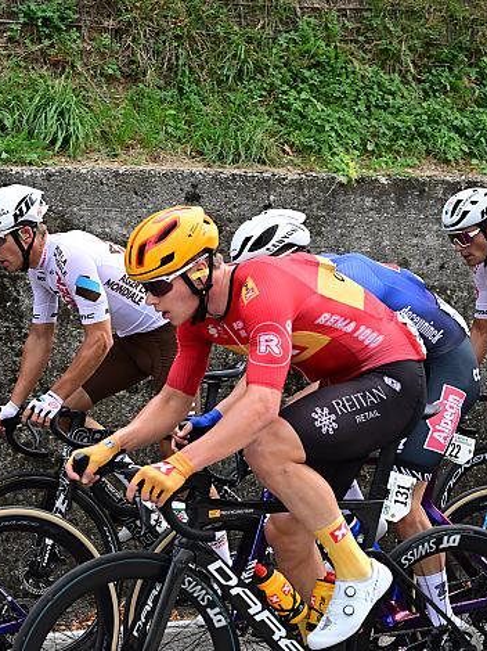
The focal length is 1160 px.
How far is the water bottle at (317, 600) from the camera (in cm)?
459.8
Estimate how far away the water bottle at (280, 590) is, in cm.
457.0
